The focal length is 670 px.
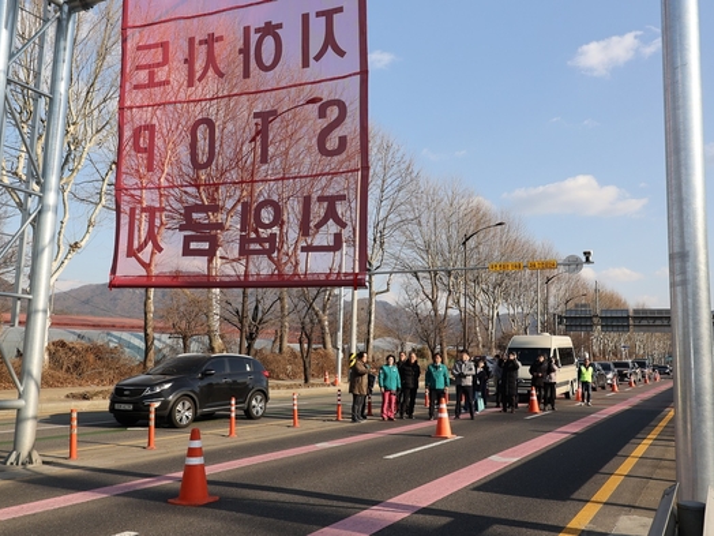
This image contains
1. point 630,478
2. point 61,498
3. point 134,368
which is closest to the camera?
point 61,498

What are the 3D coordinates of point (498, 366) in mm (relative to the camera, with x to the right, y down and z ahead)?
(4964, 3453, 23366)

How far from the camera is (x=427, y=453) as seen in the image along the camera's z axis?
11662 mm

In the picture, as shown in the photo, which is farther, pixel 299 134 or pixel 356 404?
pixel 356 404

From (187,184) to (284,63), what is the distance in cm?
262

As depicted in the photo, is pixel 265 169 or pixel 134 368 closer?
pixel 265 169

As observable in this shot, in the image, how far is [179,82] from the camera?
11.6 metres

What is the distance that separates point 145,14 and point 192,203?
3716mm

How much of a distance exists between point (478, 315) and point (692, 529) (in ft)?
197

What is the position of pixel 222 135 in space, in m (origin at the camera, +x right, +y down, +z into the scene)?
(-2.27, -2.23, 11.26)

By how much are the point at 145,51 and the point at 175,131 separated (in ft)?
5.55

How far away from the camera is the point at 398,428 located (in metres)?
15.9

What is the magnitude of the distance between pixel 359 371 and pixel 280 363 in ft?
88.0

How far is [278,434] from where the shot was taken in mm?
14381

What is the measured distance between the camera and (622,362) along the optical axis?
4928 centimetres

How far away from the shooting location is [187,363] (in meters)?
16.6

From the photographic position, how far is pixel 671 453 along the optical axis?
12.1 metres

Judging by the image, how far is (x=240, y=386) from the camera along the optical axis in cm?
1729

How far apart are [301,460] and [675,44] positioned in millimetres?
8018

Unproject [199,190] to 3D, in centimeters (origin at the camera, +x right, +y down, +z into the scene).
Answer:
(-266, -131, 1126)

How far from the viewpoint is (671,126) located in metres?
5.58

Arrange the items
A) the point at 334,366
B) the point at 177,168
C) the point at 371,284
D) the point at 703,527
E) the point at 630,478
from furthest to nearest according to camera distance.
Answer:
the point at 334,366
the point at 371,284
the point at 177,168
the point at 630,478
the point at 703,527

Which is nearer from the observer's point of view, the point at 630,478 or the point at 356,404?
the point at 630,478
